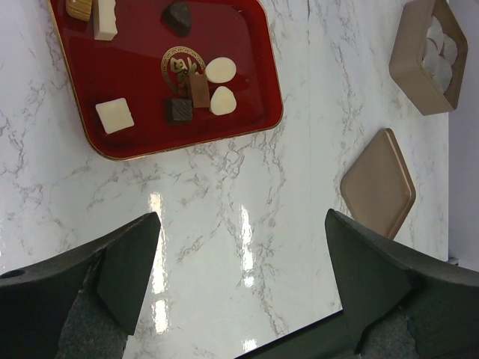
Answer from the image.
Q1. Would a 6 centimetres advance of the TCP along its approach vector fall short of the white square near [114, 112]? (Y/N)
A1. Y.

Q2. By how much should the gripper move forward to bring its tips level with the red tray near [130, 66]?
A2. Looks like 19 centimetres.

Q3. Estimate the straight-line distance from the gripper tips to the chocolate near [178, 108].
A3. The gap is 19 centimetres.

Q4. How much left-right adjustment before the fingers are lined up with the white square near [114, 112]?
A4. Maybe 12 centimetres to the left.

Q5. If you want to line up with the red tray, is it a left or a right move?
A5. Hmm, left.

